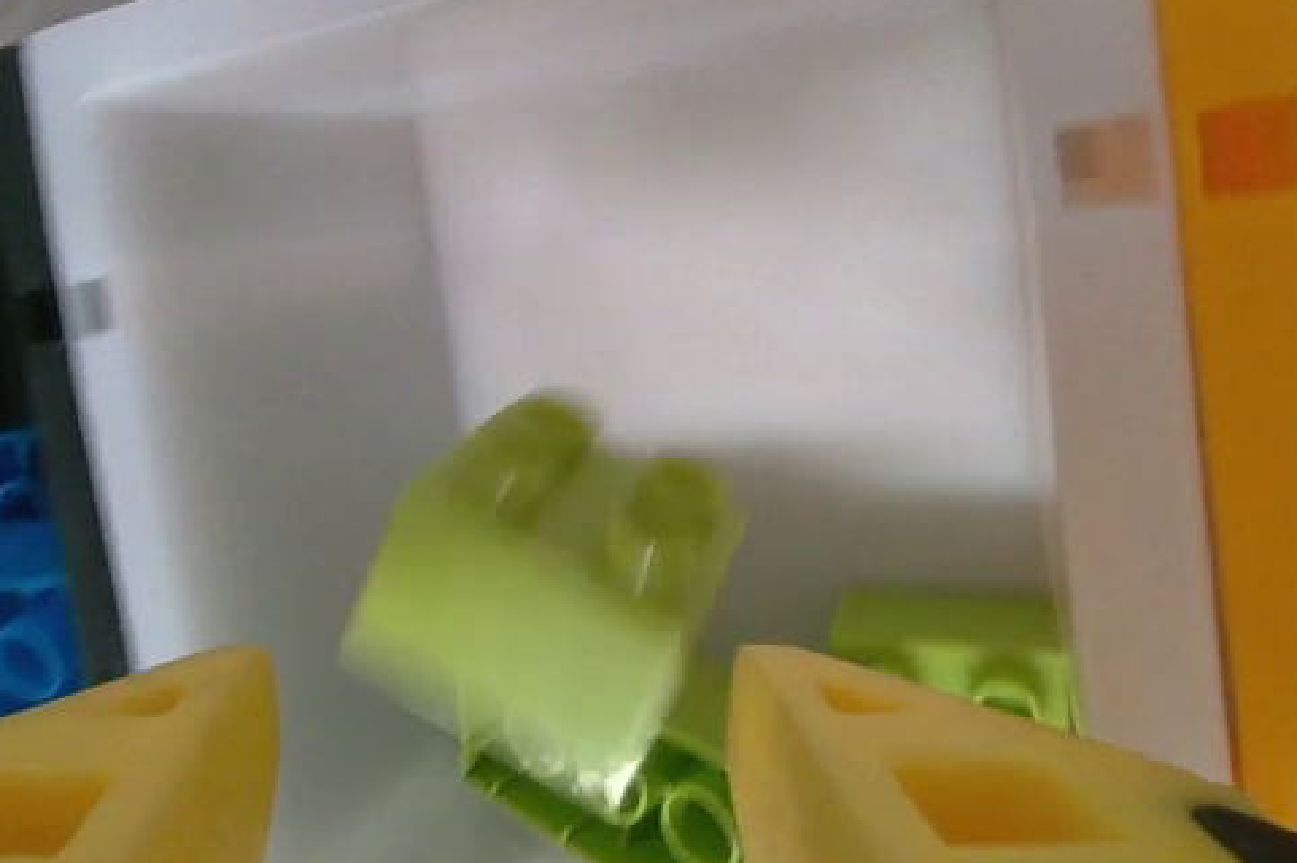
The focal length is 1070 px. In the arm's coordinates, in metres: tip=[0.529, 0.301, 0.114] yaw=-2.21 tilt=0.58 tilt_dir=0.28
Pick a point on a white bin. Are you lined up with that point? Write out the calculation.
White bin: at (713, 179)
Spot straight below the gripper: (761, 452)
Error right in the image ≈ -0.009 m
Error up in the image ≈ 0.046 m
Image right, in the arm's axes = (cos(yaw), sin(yaw)) = (cos(-2.21), sin(-2.21)) = (-0.597, -0.803)
Image up, in the arm's axes = (-sin(yaw), cos(yaw)) = (0.803, -0.597)
Move = error right × image right + error up × image up = -0.009 × (-0.597, -0.803) + 0.046 × (0.803, -0.597) = (0.042, -0.020) m
Goal = tip + move = (0.529, 0.301) + (0.042, -0.020) = (0.571, 0.281) m
Length of the move = √(0.042² + (-0.020)²) = 0.047 m
Lined up (within 0.02 m)? 0.047 ≥ 0.02, so no
